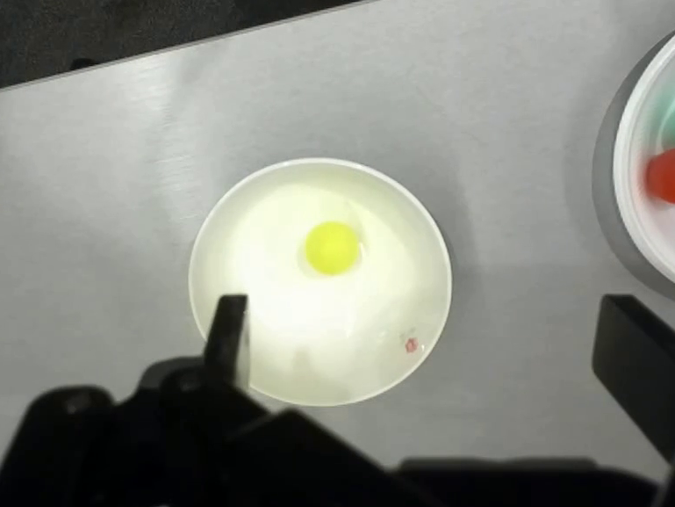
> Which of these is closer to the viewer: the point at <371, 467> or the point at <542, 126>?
point at <371, 467>
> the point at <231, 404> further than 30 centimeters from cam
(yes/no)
No
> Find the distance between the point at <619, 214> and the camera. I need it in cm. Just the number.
47.3
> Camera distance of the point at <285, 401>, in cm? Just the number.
45.9
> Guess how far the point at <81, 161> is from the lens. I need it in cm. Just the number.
48.4
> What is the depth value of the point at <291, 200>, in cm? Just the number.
47.4
